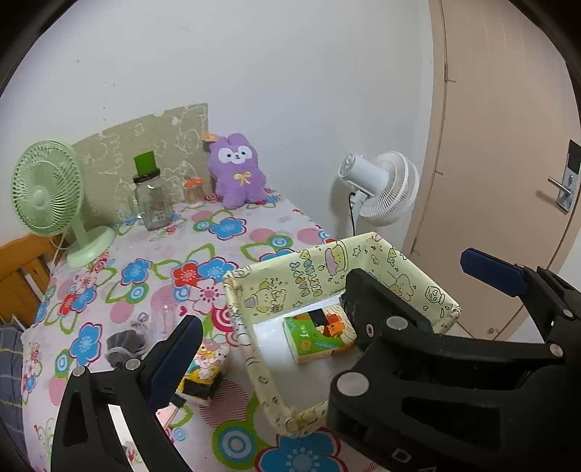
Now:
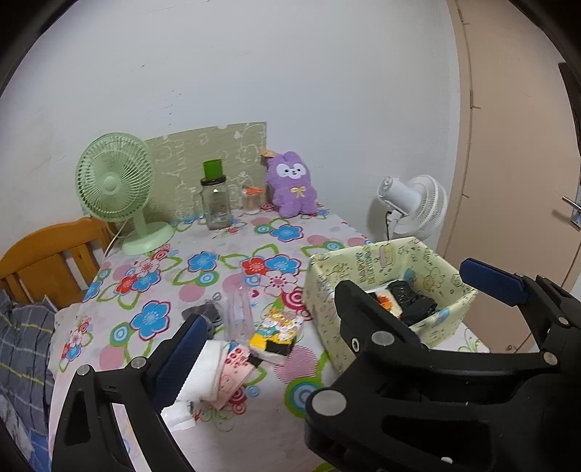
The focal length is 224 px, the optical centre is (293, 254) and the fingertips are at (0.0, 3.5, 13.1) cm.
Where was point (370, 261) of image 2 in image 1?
[312, 271]
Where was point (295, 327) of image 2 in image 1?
[218, 361]
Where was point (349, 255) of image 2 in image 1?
[280, 268]
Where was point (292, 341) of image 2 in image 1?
[216, 379]
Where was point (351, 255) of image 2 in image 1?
[283, 267]
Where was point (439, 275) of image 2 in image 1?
[408, 285]
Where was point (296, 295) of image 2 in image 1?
[227, 312]
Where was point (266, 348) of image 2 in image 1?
[183, 390]
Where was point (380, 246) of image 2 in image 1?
[325, 250]
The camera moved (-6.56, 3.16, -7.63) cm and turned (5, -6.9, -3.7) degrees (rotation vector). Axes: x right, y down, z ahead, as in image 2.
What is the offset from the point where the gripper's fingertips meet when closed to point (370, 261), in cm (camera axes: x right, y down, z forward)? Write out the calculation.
In image 1: (312, 271)
Lens distortion: too large to triangulate
Depth ~ 32.4 cm
Right of the camera ~ 11.6 cm
Down from the camera ~ 1.2 cm
Offset = (right, down, depth) - fingertips = (11.6, 1.2, 32.4) - (0.0, 3.5, 13.1) = (11.6, -2.3, 19.3) cm
Between the fingers? no
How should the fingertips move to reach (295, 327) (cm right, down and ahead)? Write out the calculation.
In image 1: (218, 361)
Lens distortion: too large to triangulate
Depth ~ 28.5 cm
Right of the camera ~ 0.3 cm
Down from the camera ~ 9.7 cm
Offset = (right, down, depth) - fingertips = (0.3, 9.7, 28.5) - (0.0, 3.5, 13.1) = (0.3, 6.2, 15.4) cm
Between the fingers? no
